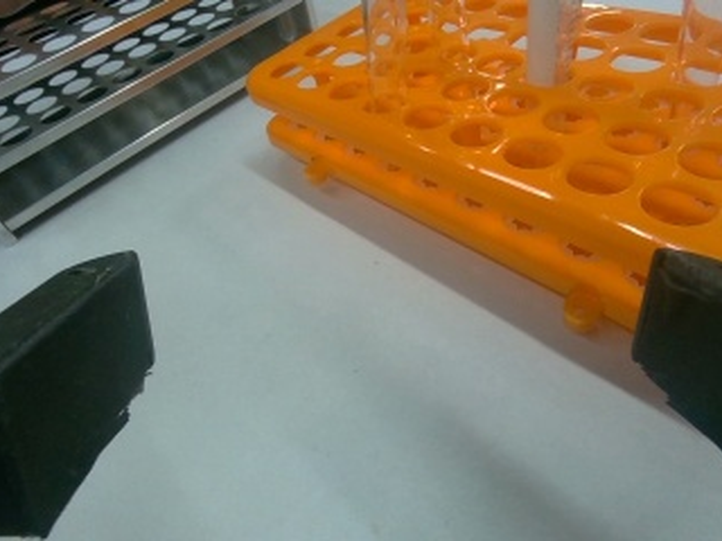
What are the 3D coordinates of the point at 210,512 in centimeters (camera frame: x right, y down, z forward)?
(-4.6, 7.5, 15.0)

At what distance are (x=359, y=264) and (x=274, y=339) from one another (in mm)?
48

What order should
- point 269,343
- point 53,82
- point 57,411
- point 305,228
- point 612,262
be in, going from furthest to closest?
point 53,82, point 305,228, point 269,343, point 612,262, point 57,411

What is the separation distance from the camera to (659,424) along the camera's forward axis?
0.14 m

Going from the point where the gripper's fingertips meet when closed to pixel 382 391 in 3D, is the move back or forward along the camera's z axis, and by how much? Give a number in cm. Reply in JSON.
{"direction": "forward", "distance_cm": 5.5}

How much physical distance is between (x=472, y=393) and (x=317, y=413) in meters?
0.05

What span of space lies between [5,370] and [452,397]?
0.13 m

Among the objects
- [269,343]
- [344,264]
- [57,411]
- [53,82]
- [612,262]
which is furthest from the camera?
[53,82]

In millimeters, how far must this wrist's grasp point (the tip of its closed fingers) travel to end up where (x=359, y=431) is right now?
66

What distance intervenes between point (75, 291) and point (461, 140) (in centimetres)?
14.0

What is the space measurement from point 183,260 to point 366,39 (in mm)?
130

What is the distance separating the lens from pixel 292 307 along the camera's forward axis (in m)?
0.20

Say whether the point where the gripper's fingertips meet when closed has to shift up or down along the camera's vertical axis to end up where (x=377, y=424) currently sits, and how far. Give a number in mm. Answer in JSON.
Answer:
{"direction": "down", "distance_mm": 44}

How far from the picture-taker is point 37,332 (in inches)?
2.43

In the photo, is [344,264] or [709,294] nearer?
[709,294]

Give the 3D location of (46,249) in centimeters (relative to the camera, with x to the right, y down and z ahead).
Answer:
(-17.0, -1.2, 26.1)

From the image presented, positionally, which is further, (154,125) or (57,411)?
(154,125)

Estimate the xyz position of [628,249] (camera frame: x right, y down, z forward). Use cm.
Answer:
(7.2, -0.6, 13.3)

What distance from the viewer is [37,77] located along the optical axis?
0.802ft

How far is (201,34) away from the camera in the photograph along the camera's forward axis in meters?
0.30

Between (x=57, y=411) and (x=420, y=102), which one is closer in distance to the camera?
(x=57, y=411)

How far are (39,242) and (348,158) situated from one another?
18.2cm

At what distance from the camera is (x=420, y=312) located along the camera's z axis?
0.613 feet

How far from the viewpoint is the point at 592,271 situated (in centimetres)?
15.3

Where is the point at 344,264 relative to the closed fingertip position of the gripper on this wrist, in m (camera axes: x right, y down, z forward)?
(-0.015, -0.009, 0.099)

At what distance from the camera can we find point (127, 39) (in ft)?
1.02

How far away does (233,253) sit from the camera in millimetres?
230
